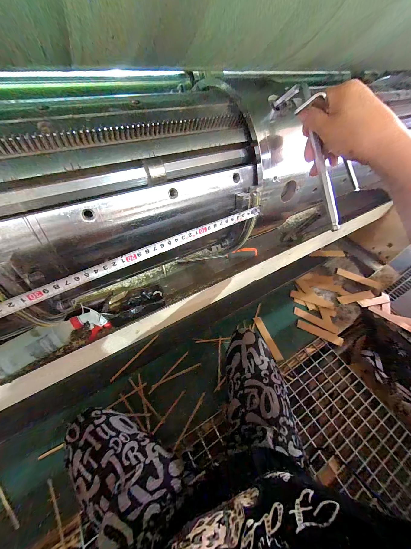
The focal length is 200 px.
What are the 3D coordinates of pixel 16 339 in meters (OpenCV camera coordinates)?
(-0.389, 0.134, 0.415)

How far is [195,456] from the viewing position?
2.247 feet

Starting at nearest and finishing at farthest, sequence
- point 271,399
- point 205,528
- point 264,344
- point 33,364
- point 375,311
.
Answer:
1. point 205,528
2. point 33,364
3. point 271,399
4. point 264,344
5. point 375,311

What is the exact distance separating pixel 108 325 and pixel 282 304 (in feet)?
2.755

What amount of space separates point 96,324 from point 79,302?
2.95 inches

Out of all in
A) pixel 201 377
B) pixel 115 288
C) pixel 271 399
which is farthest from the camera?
pixel 201 377

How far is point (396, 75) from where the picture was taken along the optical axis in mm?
528

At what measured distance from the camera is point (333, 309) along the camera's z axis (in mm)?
1038

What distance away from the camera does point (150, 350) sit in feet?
2.859

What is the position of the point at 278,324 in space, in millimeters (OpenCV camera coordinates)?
(369, 252, 1015)

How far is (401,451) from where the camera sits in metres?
0.705

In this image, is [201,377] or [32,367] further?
[201,377]

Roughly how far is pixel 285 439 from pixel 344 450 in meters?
0.439

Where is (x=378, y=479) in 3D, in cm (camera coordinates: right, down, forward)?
(57.7, 68.1, 67.1)

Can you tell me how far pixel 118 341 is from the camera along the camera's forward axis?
1.665ft

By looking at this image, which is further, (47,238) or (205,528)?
(205,528)

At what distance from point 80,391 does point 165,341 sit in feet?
1.159

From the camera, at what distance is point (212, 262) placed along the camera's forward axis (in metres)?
0.681

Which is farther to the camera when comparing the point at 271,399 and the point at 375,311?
the point at 375,311

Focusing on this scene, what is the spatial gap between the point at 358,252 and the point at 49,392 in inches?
61.23

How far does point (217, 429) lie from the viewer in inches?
28.89

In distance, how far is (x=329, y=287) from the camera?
3.620ft

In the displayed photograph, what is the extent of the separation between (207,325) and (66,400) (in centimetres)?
60.7
